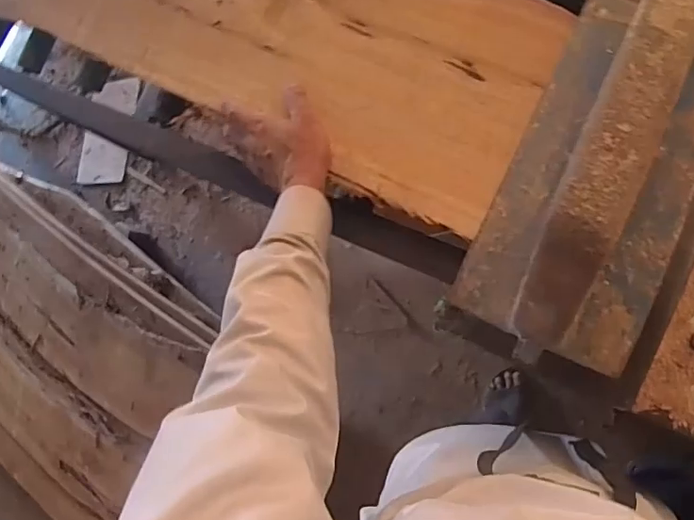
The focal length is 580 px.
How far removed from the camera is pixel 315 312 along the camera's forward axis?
502mm

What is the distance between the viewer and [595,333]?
0.503 meters

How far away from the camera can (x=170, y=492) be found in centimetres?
30.0

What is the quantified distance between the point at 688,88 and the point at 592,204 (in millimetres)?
257

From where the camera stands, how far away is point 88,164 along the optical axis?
83.26 inches

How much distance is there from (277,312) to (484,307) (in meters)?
0.203

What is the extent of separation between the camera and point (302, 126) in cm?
60.8

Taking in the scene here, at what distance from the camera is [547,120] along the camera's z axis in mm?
539

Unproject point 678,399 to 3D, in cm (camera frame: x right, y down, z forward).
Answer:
(34.6, 15.1, 52.8)

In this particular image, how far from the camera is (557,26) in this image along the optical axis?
551 millimetres

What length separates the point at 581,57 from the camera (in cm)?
54.0

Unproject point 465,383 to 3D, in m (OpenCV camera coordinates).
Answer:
(0.312, 0.333, 1.503)

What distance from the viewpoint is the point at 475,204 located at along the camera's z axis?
1.841 feet

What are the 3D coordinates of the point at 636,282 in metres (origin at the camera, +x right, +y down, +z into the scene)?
(0.272, 0.021, 0.496)
